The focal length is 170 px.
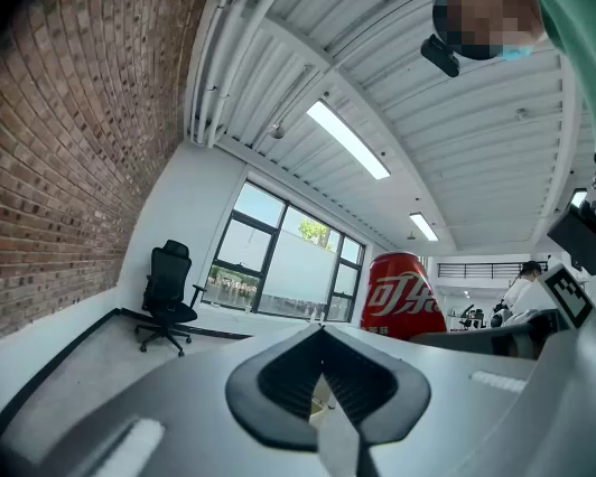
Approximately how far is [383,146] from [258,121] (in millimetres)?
1602

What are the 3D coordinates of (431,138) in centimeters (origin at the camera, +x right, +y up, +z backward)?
(139.6, 109.8, -133.5)

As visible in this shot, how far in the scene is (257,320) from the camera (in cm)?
247.0

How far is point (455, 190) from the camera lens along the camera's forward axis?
1817mm

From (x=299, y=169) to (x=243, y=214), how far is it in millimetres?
1179

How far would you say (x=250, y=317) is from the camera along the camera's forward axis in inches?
95.63

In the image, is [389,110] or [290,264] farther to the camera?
[290,264]

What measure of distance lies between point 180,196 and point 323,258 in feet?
9.307

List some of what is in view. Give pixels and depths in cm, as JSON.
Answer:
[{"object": "can", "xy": [402, 295], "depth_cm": 12.0}]

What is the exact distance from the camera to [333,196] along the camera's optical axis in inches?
124.08

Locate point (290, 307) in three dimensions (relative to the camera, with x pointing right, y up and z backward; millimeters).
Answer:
(-157, -1328, -3131)

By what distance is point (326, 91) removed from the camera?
1340 mm

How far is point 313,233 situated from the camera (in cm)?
356.4

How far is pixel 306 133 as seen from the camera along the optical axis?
195.5cm

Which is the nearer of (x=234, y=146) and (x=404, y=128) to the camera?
(x=404, y=128)

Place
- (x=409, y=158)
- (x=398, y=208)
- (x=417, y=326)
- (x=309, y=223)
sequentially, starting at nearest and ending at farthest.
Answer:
(x=417, y=326) → (x=409, y=158) → (x=398, y=208) → (x=309, y=223)

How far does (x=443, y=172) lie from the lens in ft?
5.468

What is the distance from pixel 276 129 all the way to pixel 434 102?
60.67 inches
